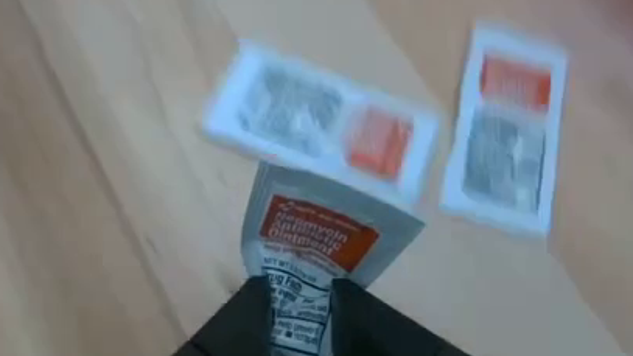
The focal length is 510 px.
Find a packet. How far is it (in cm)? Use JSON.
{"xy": [498, 184], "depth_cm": 14.2}
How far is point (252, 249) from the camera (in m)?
0.10
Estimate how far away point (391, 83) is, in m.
0.15
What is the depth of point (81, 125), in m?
0.14
